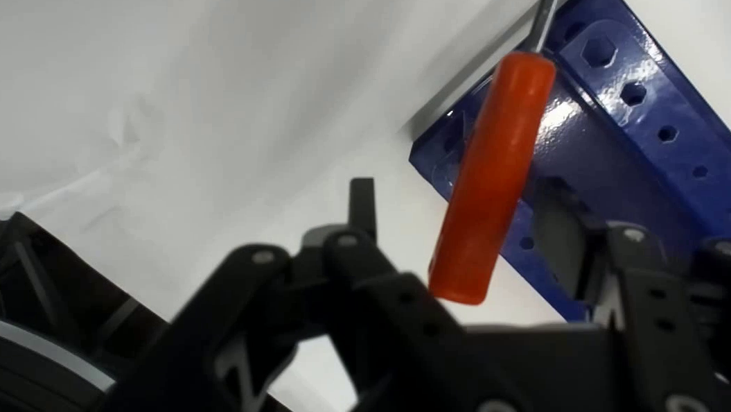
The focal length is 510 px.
Work out how far the point at (x=79, y=218) is from the camera's viewpoint. About 35.0 cm.
Next: depth of the point at (x=374, y=149) minus depth of the point at (x=682, y=355). About 25.9 cm.
Measure how far the point at (x=647, y=248) and the point at (x=278, y=56) are from each other. About 25.5 cm.
Which sits in front relative to the camera, the point at (x=278, y=56) or the point at (x=647, y=248)? The point at (x=647, y=248).
